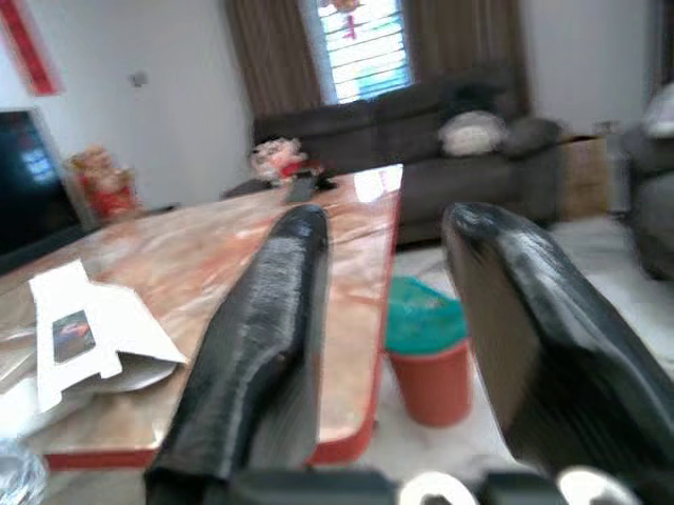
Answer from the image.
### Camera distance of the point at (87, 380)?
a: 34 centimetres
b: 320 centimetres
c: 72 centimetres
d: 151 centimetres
a

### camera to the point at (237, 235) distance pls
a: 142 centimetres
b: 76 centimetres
b

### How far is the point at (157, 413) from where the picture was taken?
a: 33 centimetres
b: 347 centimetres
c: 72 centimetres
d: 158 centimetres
a

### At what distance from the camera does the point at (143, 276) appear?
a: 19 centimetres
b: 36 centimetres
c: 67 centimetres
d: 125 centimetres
c

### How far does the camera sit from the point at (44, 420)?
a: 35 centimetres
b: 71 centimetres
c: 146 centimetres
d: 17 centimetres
a

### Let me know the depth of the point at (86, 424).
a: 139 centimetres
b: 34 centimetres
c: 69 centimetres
b

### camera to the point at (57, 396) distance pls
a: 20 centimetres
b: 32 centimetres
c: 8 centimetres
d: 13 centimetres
b

